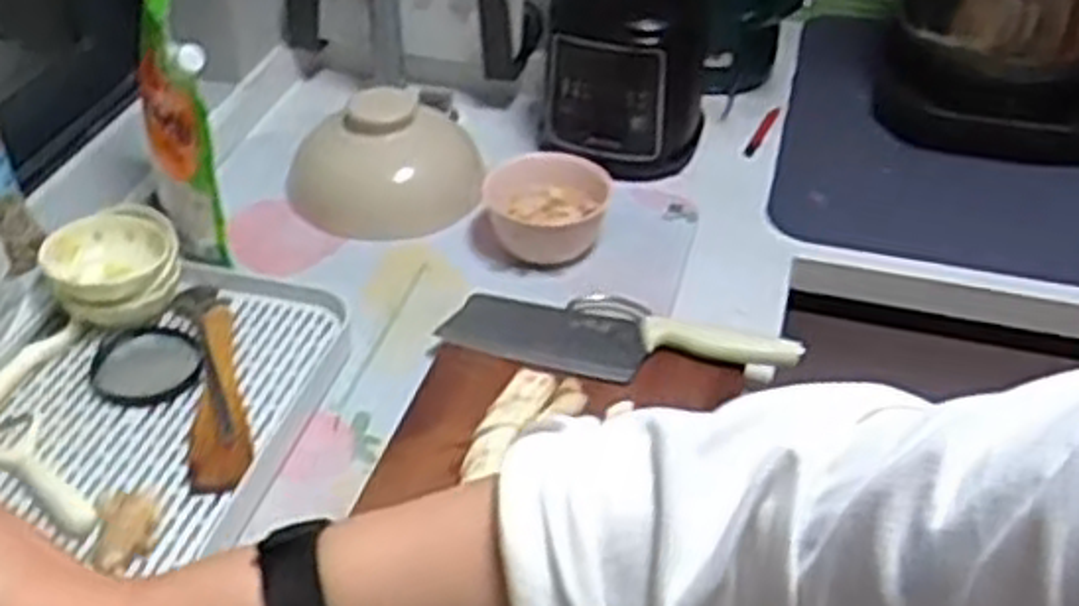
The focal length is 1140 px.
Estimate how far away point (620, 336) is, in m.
0.901
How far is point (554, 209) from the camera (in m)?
1.036
